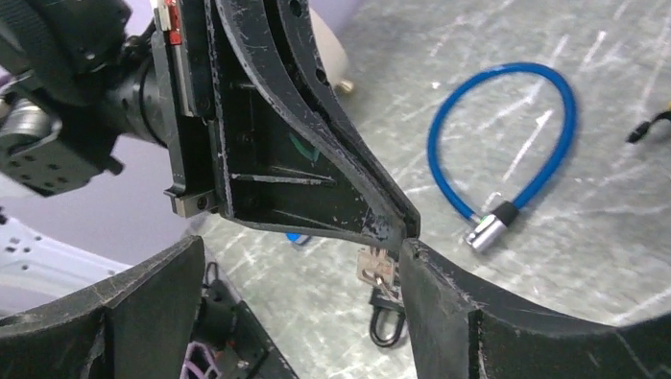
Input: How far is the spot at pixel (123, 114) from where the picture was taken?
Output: 22.1 cm.
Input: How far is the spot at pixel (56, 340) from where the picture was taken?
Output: 6.3 cm.
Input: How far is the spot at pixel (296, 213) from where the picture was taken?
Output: 18.7 cm.
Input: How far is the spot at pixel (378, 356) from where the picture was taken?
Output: 46.4 cm.
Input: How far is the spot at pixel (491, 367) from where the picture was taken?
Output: 7.1 cm.
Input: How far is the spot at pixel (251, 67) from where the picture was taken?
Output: 15.9 cm.
